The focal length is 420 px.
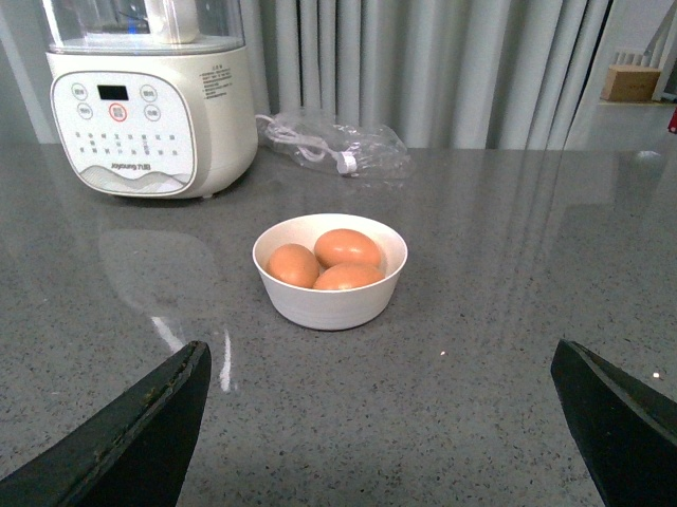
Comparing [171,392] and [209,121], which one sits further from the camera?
[209,121]

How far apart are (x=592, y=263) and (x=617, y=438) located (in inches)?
14.79

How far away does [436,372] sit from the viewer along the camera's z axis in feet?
0.919

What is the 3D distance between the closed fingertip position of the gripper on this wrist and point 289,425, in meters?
0.166

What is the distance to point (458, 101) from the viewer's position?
71.1 cm

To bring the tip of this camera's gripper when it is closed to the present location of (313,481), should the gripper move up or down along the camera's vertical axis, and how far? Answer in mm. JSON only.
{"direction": "down", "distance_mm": 93}

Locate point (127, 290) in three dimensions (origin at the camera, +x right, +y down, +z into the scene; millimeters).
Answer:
(-180, 27, 355)

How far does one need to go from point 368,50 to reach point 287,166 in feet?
0.728

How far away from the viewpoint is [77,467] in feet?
0.204

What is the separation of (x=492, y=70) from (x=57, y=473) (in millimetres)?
743

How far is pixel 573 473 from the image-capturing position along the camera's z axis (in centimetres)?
22.0

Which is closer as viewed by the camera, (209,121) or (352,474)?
(352,474)

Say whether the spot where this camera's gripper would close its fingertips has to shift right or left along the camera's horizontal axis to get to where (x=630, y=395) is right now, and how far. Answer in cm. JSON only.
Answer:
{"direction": "right", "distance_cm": 4.6}

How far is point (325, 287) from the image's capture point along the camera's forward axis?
296 millimetres

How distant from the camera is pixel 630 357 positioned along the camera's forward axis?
0.294m

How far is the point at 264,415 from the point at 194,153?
310 mm

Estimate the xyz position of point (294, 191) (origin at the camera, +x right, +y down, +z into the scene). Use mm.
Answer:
(-58, -87, 544)

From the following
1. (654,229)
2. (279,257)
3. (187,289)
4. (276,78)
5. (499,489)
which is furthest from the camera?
(276,78)

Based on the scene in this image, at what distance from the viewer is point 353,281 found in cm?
29.6

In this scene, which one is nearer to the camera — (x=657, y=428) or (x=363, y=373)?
(x=657, y=428)

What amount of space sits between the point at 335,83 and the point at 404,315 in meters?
0.483

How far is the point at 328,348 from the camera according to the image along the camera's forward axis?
0.299 meters

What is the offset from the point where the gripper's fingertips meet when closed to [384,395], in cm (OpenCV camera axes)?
(2.0, 6.3, 16.3)

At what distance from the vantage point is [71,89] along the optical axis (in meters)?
0.424

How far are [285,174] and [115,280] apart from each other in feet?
0.957

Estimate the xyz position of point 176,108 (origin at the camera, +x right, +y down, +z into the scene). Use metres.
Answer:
(-0.167, -0.154, 0.426)

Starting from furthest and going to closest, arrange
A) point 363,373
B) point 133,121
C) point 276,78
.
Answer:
point 276,78 > point 133,121 > point 363,373
